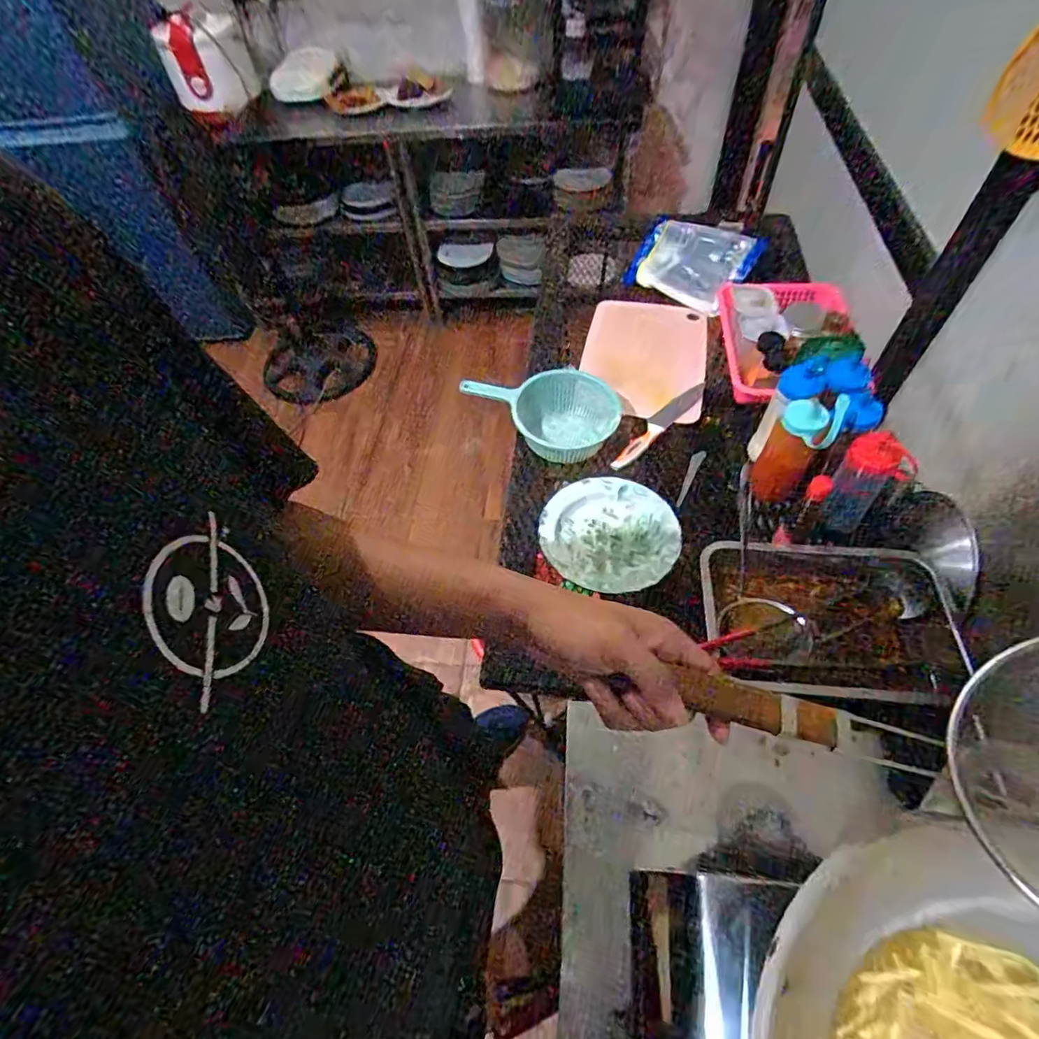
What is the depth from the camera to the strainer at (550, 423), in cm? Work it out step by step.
Edges: (467, 379), (570, 464)
Physical size parallel to the image plane ≈ 23.2 cm
Size in pixels = √((570 - 467)² + (464 - 379)²) = 134 px
Focal length ≈ 540 px
Distance = focal length · physical size / size in pixels = 540 · 23.2 / 134 = 93.5 cm
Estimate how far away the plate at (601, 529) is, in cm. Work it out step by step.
Edges: (537, 536), (682, 536)
Physical size parallel to the image plane ≈ 22.5 cm
Size in pixels = 682 - 537 = 145 px
Distance = focal length · physical size / size in pixels = 540 · 22.5 / 145 = 83.8 cm
